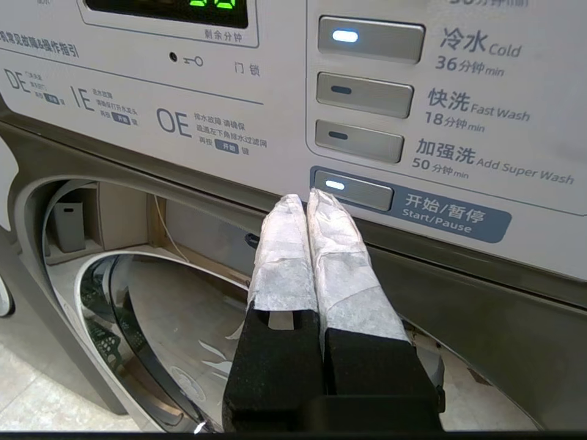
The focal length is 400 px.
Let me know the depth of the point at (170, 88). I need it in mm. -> About 173 millimetres.
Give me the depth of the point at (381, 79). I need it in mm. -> Looks like 136 millimetres.
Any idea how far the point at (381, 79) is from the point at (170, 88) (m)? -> I'd say 0.093 metres.
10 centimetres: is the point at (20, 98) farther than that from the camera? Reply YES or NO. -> YES
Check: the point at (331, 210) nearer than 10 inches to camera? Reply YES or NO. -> YES
